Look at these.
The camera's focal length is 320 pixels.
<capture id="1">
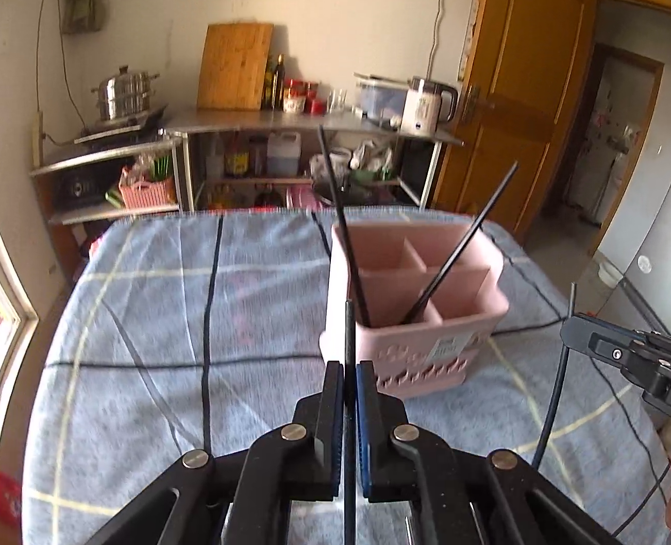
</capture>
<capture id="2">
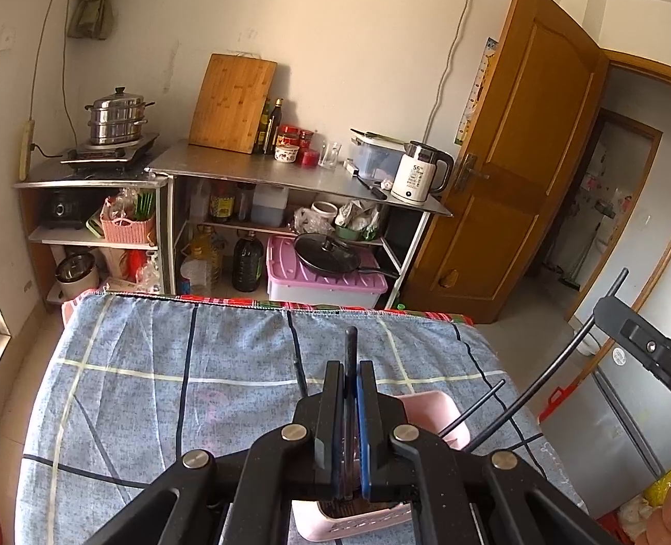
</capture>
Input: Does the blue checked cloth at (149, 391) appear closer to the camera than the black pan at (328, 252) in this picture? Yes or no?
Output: yes
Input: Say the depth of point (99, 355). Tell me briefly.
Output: Point (99, 355) appears at a camera distance of 350 mm.
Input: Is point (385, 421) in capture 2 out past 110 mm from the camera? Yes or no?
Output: no
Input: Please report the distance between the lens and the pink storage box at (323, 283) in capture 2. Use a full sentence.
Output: The range from the camera to the pink storage box at (323, 283) in capture 2 is 1330 mm.
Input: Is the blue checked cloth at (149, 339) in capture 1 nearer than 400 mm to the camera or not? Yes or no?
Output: yes
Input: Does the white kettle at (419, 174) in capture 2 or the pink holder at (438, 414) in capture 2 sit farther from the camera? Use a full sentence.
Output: Checking the white kettle at (419, 174) in capture 2 against the pink holder at (438, 414) in capture 2, the farther from the camera turns out to be the white kettle.
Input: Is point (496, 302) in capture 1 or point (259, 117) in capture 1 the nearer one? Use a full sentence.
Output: Out of point (496, 302) in capture 1 and point (259, 117) in capture 1, closest to the camera is point (496, 302) in capture 1.
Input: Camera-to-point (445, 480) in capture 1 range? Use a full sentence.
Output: Point (445, 480) in capture 1 has a depth from the camera of 58 mm.
